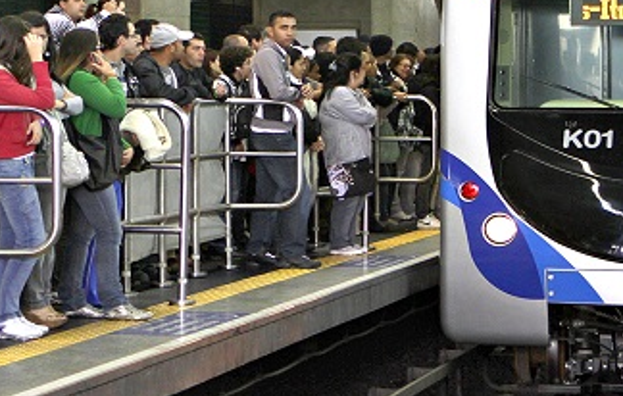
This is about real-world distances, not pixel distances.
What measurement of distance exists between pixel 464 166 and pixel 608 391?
2.09 m

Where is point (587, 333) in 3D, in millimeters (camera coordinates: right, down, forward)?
(1560, 766, 10720)

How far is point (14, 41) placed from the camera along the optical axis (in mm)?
9166

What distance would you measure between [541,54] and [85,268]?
9.35ft

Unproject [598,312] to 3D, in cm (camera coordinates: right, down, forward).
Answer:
(162, 64, 1068)

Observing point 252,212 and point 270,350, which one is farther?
point 252,212

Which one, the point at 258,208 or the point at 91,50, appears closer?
the point at 91,50

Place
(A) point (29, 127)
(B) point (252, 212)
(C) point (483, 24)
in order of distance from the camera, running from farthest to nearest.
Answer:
(B) point (252, 212) → (C) point (483, 24) → (A) point (29, 127)

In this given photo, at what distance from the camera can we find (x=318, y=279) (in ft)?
40.3

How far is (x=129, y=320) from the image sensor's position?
32.8 ft

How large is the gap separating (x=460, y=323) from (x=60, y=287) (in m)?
2.27

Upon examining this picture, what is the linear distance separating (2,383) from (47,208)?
1.91 meters

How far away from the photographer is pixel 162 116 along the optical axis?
1192 cm

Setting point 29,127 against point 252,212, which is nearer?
point 29,127

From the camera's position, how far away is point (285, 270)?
12886 mm

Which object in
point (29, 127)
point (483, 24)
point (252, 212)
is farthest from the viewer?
point (252, 212)

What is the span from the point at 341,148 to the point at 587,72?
298cm

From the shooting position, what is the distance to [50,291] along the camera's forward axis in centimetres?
1029

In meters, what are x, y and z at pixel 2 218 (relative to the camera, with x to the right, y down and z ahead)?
(-1.49, 0.10, 9.13)

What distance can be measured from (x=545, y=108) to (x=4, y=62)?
320cm

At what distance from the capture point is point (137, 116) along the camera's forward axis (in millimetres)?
10604

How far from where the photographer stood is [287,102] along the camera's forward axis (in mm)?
12299

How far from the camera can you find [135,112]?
10.6 meters
